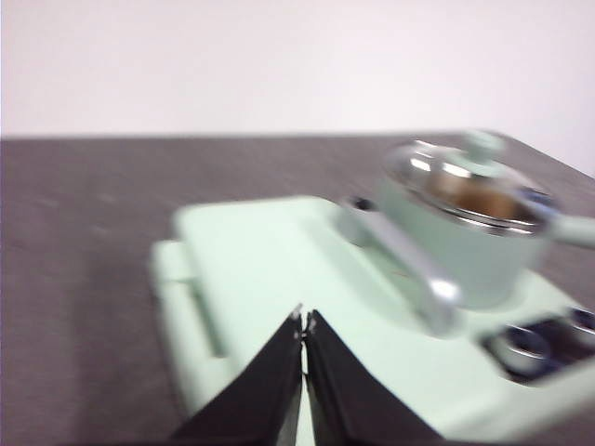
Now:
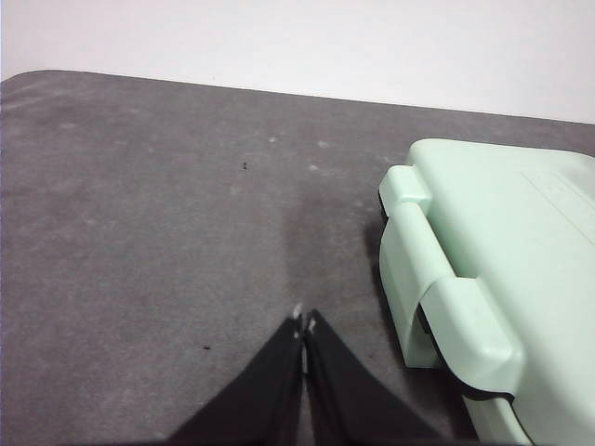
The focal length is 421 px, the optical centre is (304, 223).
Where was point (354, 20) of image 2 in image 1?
[122, 62]
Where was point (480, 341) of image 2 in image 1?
hidden
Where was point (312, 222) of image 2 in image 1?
[101, 299]
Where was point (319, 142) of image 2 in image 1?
[103, 197]
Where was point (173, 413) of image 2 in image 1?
out of view
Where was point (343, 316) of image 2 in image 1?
[136, 397]
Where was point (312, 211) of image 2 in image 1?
[100, 285]
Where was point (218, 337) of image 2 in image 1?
out of view
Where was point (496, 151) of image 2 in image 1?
[253, 212]
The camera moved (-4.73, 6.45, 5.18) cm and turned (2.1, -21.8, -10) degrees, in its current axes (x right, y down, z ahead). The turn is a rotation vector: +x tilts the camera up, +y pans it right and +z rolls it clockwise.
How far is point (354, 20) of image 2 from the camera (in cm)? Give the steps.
Same point in image 1: (122, 62)
Lens distortion: small
With the camera's turn undone = (122, 62) rotated by (-2.1, 21.8, 10) degrees = (319, 77)
Disparity in y = 77 - 20 = 57 px
Pixels from centre = 77 - 223 = -146 px
Depth = (focal length * move down - pixels from centre * move ahead) / disparity = (421 * 6.45 - (-146) * 5.18) / 57 = (2715.45 - (-756.28)) / 57 = 3471.73 / 57 = 60.9 cm
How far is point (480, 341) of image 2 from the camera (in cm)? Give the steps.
Same point in image 1: hidden, so can't triangulate
Depth ~ 17.4 cm
